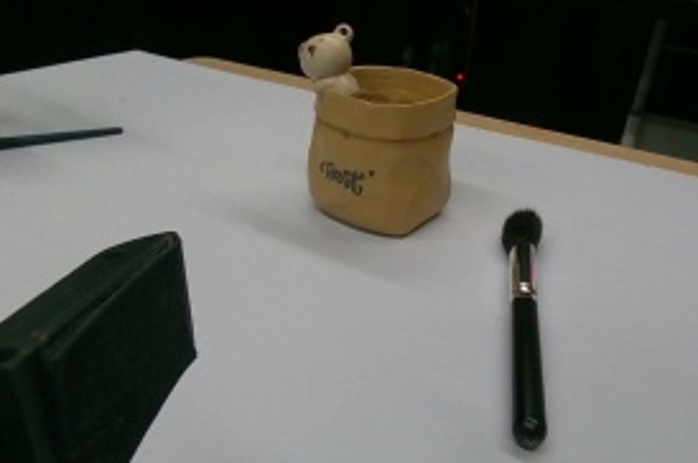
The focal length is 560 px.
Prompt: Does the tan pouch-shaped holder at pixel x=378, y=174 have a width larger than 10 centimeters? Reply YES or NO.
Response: NO

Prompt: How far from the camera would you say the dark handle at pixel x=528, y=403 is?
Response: 19.3 centimeters

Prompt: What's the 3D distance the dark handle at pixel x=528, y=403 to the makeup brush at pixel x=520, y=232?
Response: 11.5 centimeters

